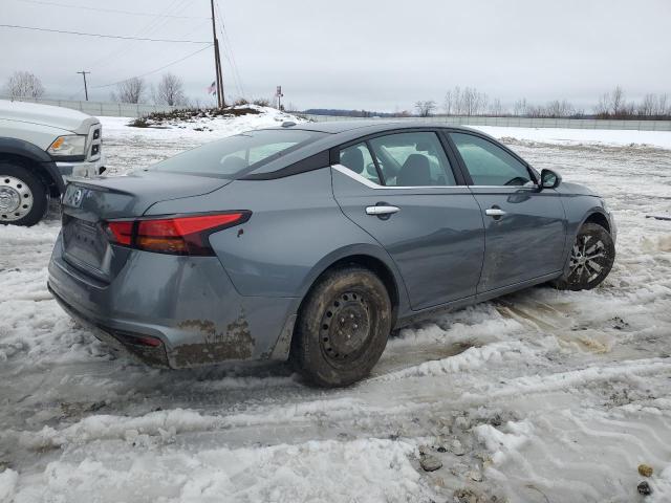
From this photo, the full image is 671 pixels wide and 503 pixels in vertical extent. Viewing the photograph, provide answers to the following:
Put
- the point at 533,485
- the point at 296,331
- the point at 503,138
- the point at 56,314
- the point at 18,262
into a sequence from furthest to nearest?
the point at 503,138 → the point at 18,262 → the point at 56,314 → the point at 296,331 → the point at 533,485

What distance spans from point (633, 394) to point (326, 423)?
1.87 meters

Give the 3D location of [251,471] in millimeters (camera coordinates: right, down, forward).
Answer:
(-381, 991, 2379)

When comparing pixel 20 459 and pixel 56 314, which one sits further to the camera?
pixel 56 314

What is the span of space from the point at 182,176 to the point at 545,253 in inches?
116

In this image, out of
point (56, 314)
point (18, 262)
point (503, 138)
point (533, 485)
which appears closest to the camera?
point (533, 485)

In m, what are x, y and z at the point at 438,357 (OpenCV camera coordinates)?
(0.71, 0.73, 3.62)

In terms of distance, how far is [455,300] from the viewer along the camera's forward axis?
3.70m

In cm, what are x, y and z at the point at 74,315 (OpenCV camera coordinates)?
(-142, 35, 287)

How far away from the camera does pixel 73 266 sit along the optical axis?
9.66 feet

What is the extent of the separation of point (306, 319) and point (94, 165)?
17.3 feet

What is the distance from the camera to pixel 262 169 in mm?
2934

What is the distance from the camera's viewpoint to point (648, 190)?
39.1 feet

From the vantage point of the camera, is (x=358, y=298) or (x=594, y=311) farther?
(x=594, y=311)

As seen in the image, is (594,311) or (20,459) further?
(594,311)

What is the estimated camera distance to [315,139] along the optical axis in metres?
3.29

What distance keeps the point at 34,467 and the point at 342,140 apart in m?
2.34

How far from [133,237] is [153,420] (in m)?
0.97

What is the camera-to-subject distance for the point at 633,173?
1534cm

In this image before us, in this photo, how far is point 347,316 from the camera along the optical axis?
3064mm

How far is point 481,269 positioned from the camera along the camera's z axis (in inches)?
149

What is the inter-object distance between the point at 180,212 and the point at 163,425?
1.11 meters

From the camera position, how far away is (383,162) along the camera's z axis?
3.39 metres
